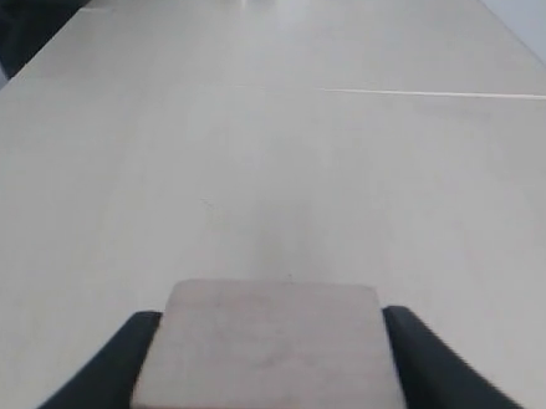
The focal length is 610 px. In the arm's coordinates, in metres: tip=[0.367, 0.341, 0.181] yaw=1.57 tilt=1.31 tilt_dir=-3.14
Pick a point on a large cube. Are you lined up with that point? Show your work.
Large cube: at (269, 405)
Going straight down, the gripper lands at: (270, 358)
Offset right in the picture ≈ -0.001 m
Offset up in the picture ≈ -0.028 m
Picture right, in the arm's axes = (cos(yaw), sin(yaw)) = (cos(1.57), sin(1.57)) = (0.001, 1.000)
Picture up, in the arm's axes = (-sin(yaw), cos(yaw)) = (-1.000, 0.001)
Move = offset right * picture right + offset up * picture up = -0.001 * (0.001, 1.000) + (-0.028) * (-1.000, 0.001) = (0.028, -0.001) m
New position = tip + move = (0.367, 0.341) + (0.028, -0.001) = (0.395, 0.340) m
Distance to move = sqrt(0.028^2 + (-0.001)^2) = 0.028 m
Lined up (within 0.02 m)? 0.028 >= 0.02, so no
